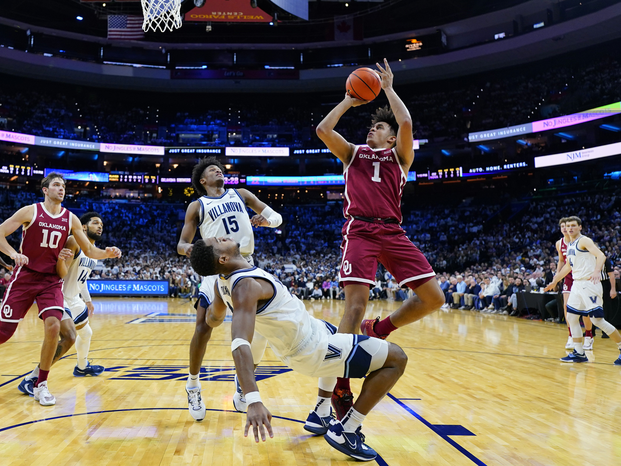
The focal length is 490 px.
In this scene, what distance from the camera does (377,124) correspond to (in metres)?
4.49

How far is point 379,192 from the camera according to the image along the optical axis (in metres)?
4.15

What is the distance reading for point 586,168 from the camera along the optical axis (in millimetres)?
29781

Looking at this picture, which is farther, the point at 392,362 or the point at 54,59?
the point at 54,59

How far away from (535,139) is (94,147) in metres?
29.9

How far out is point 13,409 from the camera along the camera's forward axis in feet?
13.9

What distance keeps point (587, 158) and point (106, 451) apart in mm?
30210

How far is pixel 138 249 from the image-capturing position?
32956 mm

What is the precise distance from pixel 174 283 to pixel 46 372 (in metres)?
20.0

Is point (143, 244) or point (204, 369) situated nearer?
point (204, 369)

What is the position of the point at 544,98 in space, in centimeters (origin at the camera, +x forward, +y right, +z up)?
(3074, 1446, 833)

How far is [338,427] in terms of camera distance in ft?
10.3

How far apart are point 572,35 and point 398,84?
11.8 metres

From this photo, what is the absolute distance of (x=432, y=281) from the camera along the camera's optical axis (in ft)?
13.2

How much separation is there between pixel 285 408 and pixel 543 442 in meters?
2.08

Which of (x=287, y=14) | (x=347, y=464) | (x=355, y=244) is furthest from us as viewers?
(x=287, y=14)

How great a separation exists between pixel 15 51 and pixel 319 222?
77.4 feet

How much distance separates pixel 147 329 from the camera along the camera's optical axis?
11.0m

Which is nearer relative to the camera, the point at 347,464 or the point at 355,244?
the point at 347,464

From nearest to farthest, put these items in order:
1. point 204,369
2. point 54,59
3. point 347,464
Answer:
point 347,464
point 204,369
point 54,59

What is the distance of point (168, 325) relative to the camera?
1206 cm

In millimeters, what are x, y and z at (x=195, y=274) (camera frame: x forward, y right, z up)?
(23532, -5550, -1988)

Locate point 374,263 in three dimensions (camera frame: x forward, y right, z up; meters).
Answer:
(3.96, 0.51, -0.25)
